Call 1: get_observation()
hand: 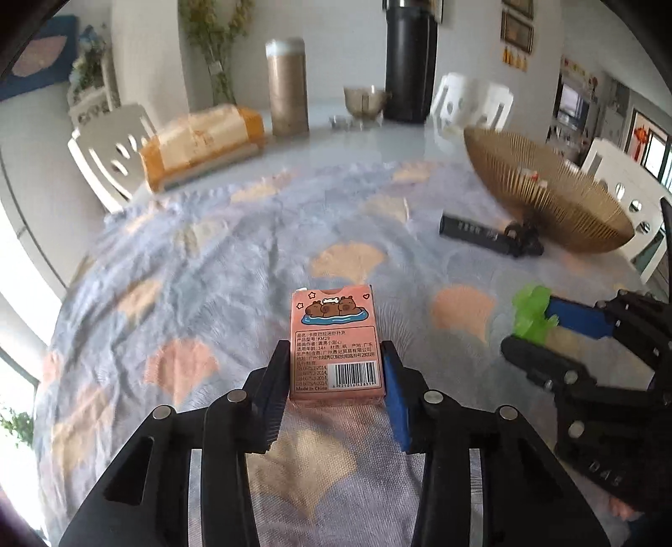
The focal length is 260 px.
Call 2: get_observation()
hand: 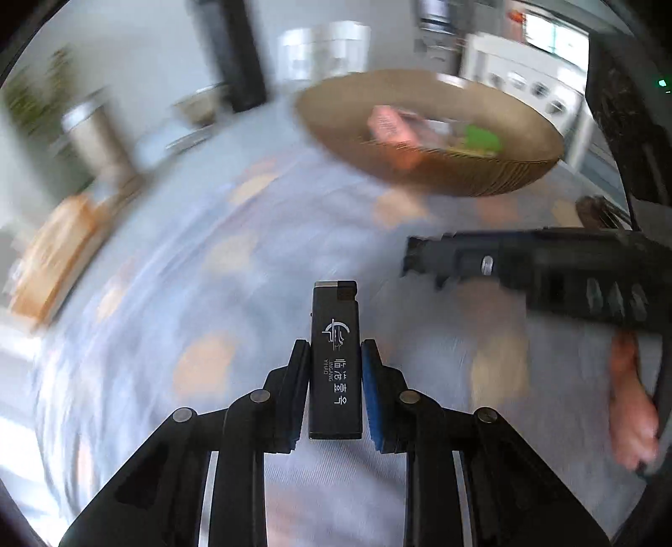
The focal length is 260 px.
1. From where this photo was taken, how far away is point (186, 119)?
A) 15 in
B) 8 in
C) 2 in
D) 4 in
A)
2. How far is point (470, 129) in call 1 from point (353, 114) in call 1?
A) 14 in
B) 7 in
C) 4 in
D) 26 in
A)
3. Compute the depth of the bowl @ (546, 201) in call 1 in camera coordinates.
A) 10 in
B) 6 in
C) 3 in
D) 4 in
B)
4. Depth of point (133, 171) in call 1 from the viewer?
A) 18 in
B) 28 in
A)
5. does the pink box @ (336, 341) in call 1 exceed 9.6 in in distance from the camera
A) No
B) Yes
A)
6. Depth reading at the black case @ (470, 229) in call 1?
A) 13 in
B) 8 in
B)
